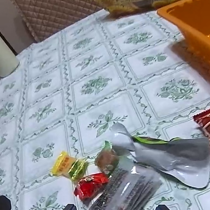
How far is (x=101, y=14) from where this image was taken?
1.961 ft

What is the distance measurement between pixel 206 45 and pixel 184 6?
0.411ft

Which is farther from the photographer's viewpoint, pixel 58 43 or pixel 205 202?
pixel 58 43

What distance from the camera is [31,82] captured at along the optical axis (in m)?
0.491

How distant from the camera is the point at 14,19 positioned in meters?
1.305

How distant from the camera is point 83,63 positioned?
0.446 metres

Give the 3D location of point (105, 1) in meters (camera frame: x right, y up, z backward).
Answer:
(-0.001, 0.238, -0.504)

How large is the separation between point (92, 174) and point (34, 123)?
164mm

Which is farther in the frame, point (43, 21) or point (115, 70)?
point (43, 21)

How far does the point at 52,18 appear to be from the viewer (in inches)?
45.13

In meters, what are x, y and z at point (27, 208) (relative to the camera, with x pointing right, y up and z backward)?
(-0.099, -0.125, -0.264)

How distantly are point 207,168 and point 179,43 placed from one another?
9.08 inches

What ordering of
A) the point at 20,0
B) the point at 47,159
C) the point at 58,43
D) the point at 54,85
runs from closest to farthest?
the point at 47,159, the point at 54,85, the point at 58,43, the point at 20,0

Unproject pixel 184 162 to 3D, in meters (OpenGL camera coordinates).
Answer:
(0.075, -0.052, -0.209)

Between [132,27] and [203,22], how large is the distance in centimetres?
16.7

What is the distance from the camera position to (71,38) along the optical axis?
56.4 cm

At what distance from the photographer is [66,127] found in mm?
335

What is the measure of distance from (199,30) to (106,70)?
0.165 metres

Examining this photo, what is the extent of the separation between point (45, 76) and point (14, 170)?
220mm

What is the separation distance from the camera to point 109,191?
212 millimetres

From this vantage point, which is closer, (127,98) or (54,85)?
(127,98)

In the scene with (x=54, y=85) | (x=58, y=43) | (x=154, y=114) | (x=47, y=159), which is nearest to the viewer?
(x=154, y=114)

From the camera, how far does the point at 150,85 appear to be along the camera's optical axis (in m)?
0.319
